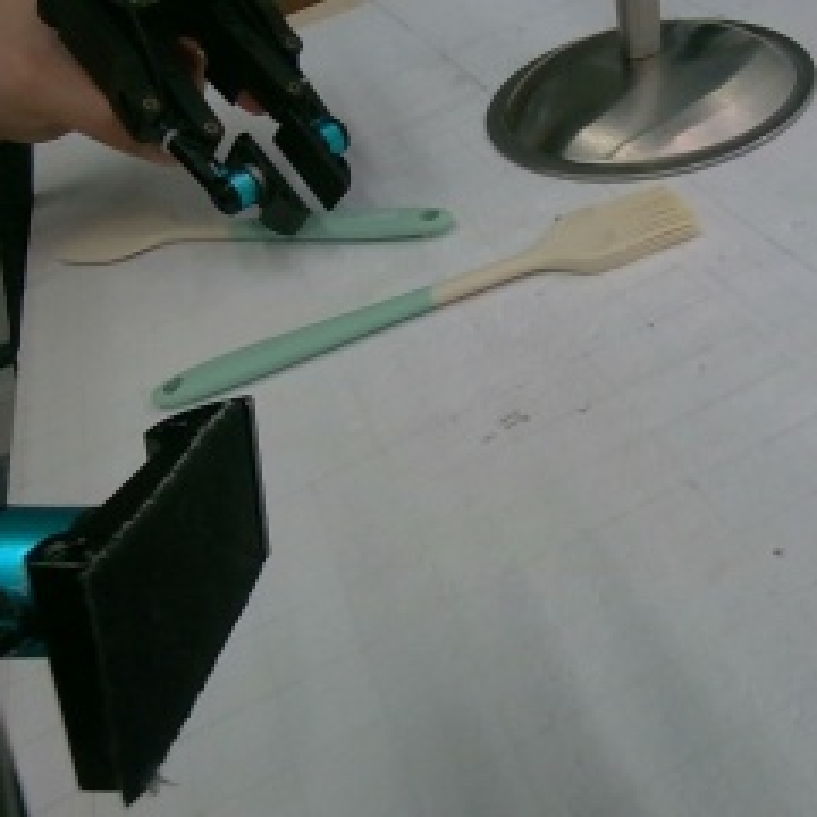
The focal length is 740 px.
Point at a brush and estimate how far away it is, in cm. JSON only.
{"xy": [634, 226], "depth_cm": 26.5}
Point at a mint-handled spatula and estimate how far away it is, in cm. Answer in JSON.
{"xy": [134, 233], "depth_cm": 35.9}
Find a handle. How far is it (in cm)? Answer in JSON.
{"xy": [294, 348], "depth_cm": 26.3}
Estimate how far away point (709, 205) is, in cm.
27.5
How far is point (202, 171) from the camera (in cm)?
28.6
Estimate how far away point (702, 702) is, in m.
0.16
